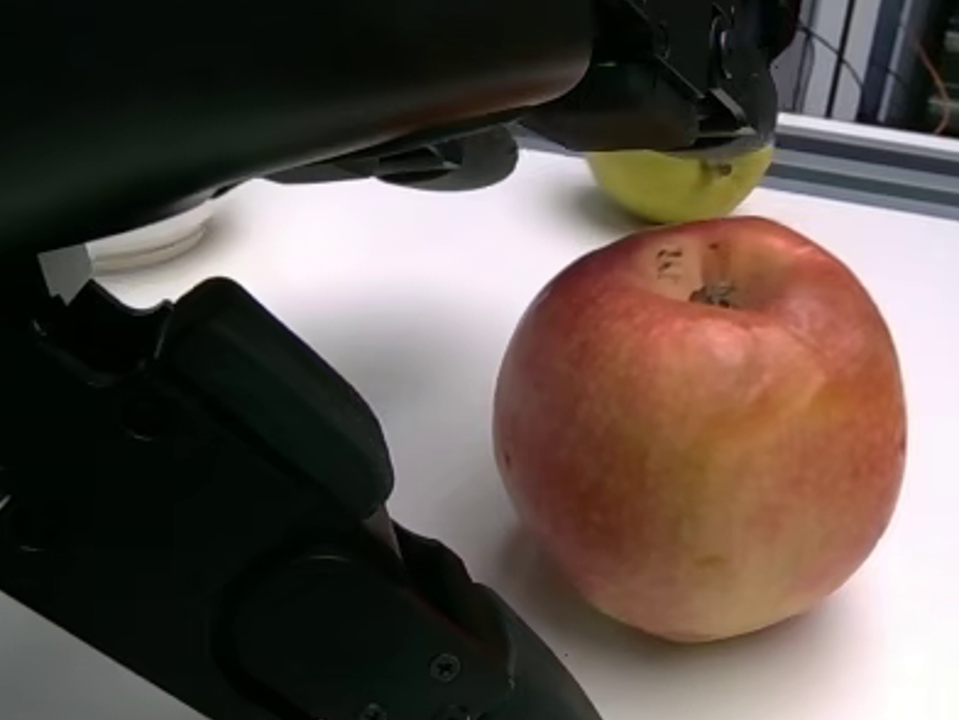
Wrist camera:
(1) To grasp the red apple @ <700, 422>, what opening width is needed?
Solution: 6.1 centimeters.
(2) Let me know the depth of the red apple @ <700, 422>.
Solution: 12.6 centimeters.
